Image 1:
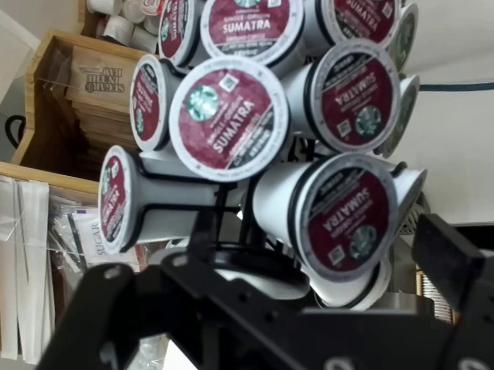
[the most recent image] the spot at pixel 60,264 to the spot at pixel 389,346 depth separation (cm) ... 25.0
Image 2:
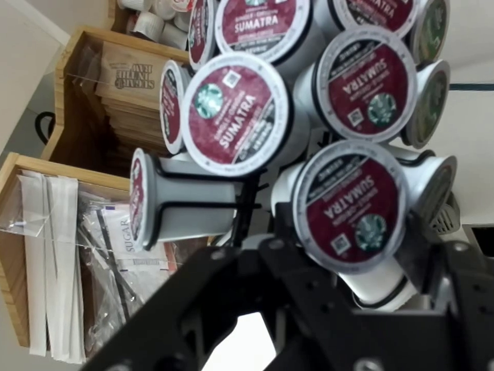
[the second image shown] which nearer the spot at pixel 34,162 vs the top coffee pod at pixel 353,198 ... top coffee pod at pixel 353,198
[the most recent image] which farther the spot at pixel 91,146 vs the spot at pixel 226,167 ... spot at pixel 91,146
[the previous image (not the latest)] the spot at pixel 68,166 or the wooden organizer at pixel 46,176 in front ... wooden organizer at pixel 46,176
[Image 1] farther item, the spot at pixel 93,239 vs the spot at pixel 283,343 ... spot at pixel 93,239
